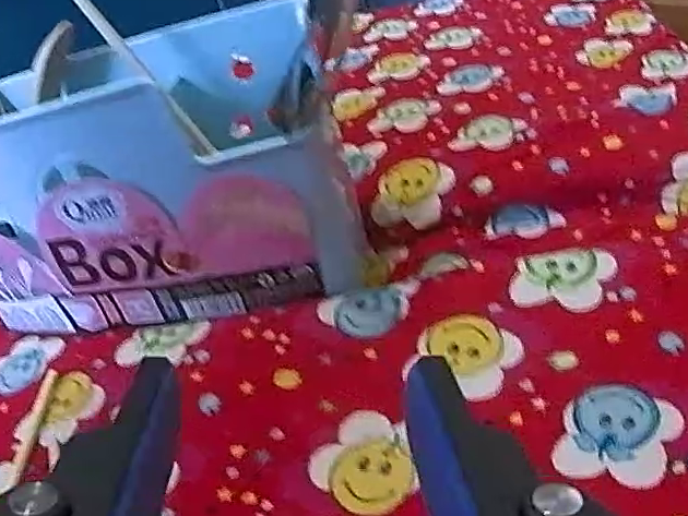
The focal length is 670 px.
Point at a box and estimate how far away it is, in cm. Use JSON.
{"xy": [83, 212], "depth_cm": 25.8}
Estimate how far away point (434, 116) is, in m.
0.356
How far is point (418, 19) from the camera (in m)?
0.492
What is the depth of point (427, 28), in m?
0.474
